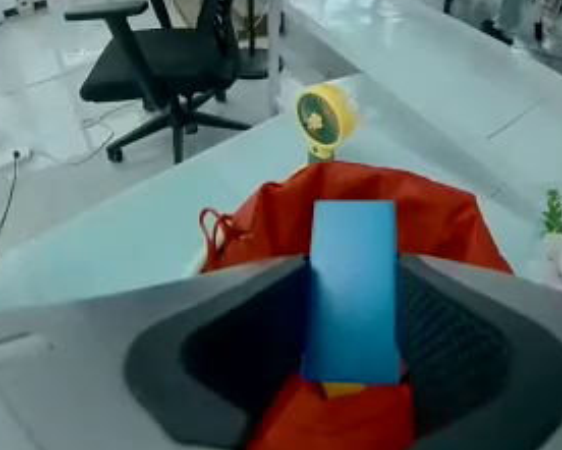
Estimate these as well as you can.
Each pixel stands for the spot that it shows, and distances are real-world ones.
Please compute the straight-line distance between point (255, 96) and point (385, 102).
Answer: 114.4 centimetres
Please compute the straight-line distance between point (432, 247) and point (255, 235).
Answer: 10.4 centimetres
Please compute the straight-line distance between point (532, 253) and point (530, 31).
Answer: 225.4 centimetres
